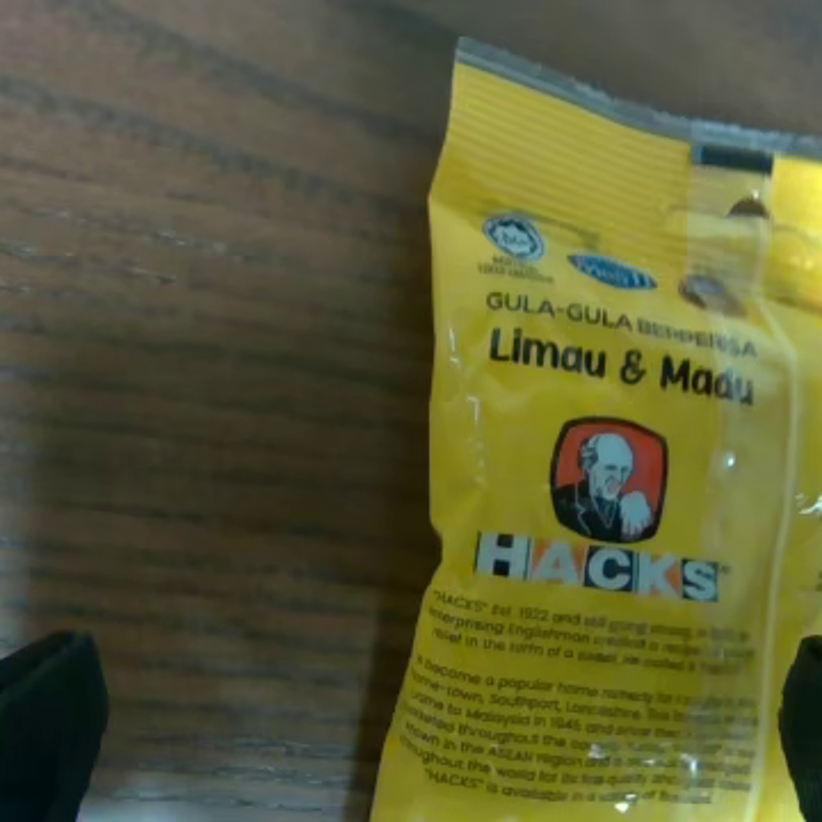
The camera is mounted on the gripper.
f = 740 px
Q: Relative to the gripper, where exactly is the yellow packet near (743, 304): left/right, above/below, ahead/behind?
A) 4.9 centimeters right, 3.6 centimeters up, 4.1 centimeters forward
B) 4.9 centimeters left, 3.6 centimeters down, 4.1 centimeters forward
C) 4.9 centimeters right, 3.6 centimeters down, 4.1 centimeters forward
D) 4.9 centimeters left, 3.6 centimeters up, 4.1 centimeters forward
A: A) 4.9 centimeters right, 3.6 centimeters up, 4.1 centimeters forward
